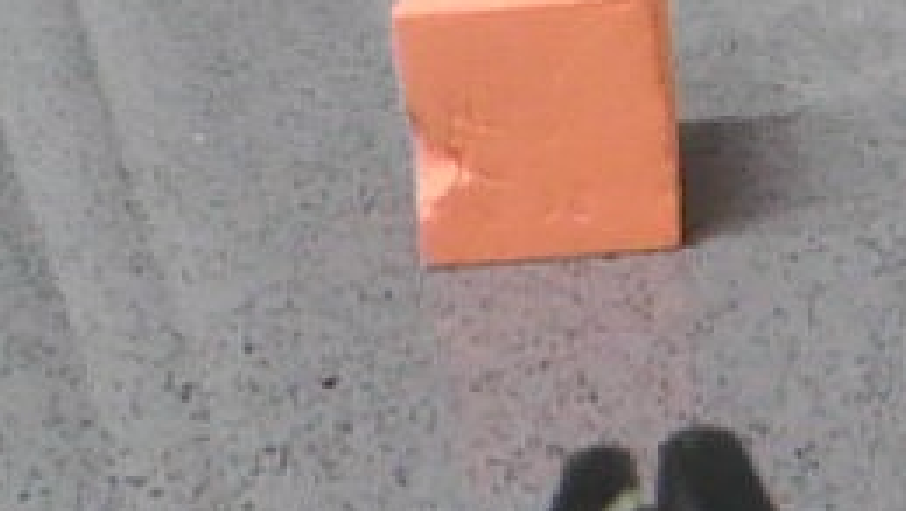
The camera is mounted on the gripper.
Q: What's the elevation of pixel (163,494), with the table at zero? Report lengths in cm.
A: 0.0 centimetres
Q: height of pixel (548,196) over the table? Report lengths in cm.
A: 1.6 centimetres
